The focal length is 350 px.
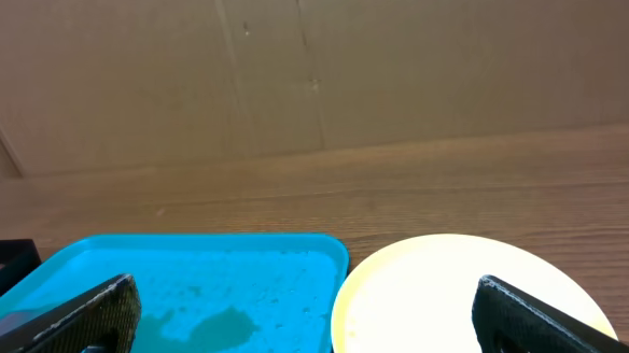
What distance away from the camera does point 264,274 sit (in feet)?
1.233

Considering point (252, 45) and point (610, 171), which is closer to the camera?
point (610, 171)

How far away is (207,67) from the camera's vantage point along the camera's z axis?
0.638 metres

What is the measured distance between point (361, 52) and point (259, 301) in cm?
41.5

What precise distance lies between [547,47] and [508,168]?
0.194 meters

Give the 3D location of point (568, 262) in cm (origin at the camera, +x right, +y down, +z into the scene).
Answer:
(22.6, 7.6, 31.6)

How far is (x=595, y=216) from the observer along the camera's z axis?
36.0 centimetres

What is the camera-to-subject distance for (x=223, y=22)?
1.945 ft

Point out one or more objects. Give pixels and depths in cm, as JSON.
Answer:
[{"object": "plate", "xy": [459, 298], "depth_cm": 29.4}]

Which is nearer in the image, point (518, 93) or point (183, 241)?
point (183, 241)

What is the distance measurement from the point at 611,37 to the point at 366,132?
0.364 m

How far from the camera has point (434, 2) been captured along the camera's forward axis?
51.0 centimetres

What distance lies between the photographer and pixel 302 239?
0.402m

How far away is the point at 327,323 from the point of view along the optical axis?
30.5cm

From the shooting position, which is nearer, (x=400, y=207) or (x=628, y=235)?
(x=628, y=235)

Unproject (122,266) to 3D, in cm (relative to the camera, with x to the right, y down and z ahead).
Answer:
(-24.7, 11.5, 44.2)

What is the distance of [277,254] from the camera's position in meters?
0.404

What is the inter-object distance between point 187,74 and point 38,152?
0.505 meters
